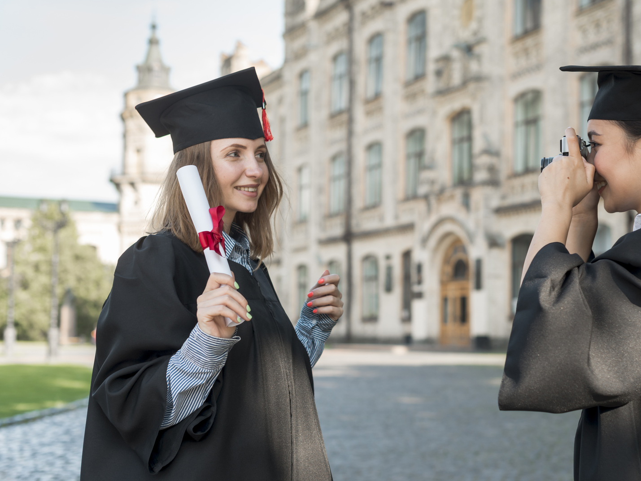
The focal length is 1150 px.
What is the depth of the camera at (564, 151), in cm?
192.0
